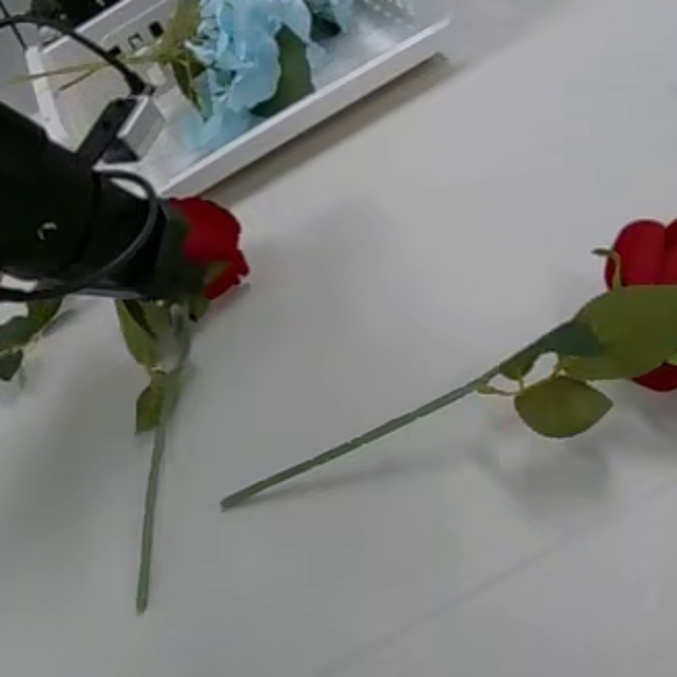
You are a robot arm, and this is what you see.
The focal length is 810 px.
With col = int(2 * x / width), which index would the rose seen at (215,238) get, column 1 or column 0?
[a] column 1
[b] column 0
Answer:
[b] column 0
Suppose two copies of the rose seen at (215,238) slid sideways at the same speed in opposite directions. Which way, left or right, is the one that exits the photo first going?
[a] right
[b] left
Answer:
[b] left
